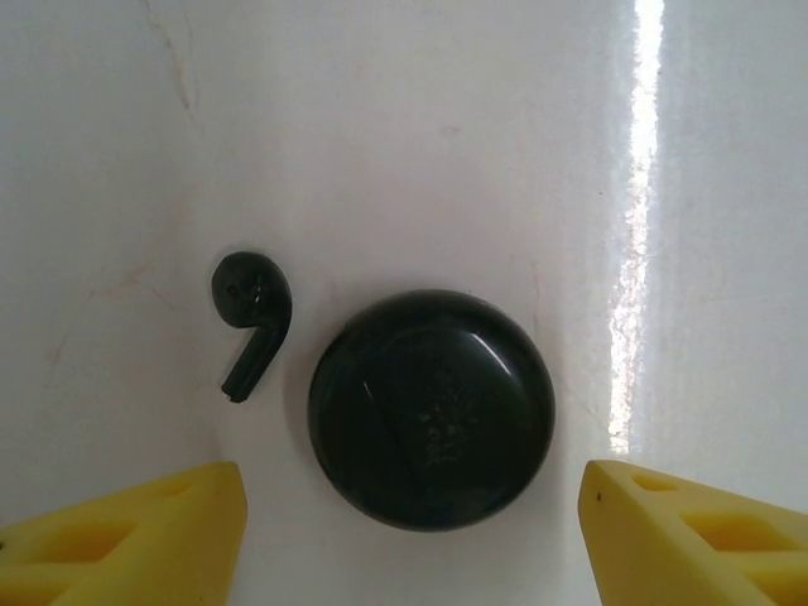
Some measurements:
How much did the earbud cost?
I can't tell its price from a photo.
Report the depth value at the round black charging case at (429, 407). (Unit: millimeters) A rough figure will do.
Estimated at 94 millimeters.
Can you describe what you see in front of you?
A glossy black round case and a single black wireless earbud with a stem lie on a pale, slightly marked surface. Two yellow gripper fingers reach in from the lower corners, and a bright streak of reflected light runs down the right side.
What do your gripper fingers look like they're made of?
They seem to be made of yellow plastic or a rubbery material.
